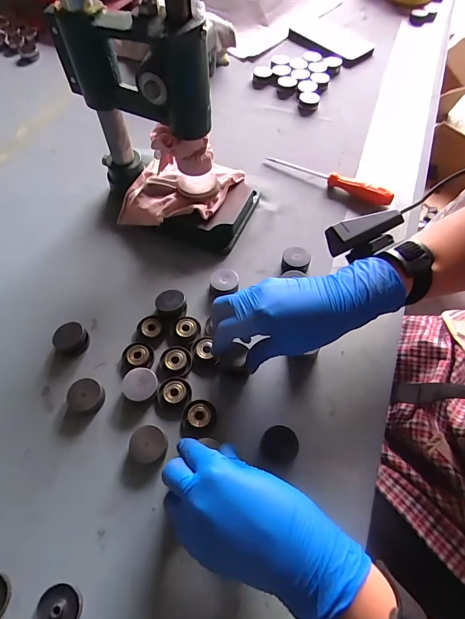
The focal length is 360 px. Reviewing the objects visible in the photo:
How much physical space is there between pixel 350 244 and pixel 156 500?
0.291 meters

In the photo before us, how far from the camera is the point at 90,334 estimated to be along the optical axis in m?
0.390

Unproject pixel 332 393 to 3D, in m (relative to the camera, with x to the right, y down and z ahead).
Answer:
(0.101, 0.085, 0.362)

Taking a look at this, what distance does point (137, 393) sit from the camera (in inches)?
13.46

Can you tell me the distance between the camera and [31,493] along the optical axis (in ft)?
1.033

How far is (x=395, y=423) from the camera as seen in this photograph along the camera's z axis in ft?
1.409

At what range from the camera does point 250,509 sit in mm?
235

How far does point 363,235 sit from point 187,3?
24.5cm

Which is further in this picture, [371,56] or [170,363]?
[371,56]

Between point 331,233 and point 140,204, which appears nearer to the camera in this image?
point 331,233

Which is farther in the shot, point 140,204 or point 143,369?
point 140,204

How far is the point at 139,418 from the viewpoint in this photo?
348 mm

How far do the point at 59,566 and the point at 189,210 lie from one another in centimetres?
36.5

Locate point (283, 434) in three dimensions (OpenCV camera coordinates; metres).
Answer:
(0.046, 0.113, 0.325)

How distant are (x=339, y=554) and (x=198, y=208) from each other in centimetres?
35.9

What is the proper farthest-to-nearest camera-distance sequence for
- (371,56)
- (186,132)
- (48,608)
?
(371,56) → (186,132) → (48,608)

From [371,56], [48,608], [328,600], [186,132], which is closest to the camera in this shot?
[328,600]

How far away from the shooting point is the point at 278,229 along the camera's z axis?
0.474m

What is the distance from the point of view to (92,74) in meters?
0.374

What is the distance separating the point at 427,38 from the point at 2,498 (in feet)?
3.482

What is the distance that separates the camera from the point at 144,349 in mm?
377

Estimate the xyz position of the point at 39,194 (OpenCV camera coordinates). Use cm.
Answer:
(-27.1, -16.2, 50.8)

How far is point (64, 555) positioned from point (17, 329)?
0.763 feet
